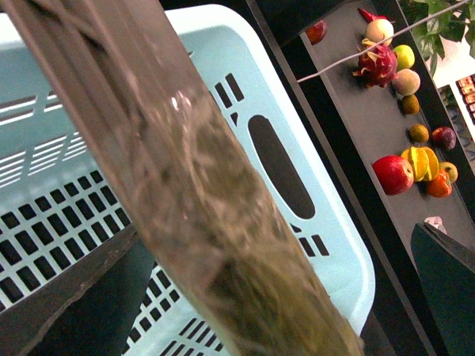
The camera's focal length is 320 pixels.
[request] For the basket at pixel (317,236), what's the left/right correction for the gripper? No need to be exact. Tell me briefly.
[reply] 6 centimetres to the right.
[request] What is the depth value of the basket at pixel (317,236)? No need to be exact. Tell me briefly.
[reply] 31 centimetres.
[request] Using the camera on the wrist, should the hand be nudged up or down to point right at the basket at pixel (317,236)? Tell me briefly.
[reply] Down, toward the basket at pixel (317,236).
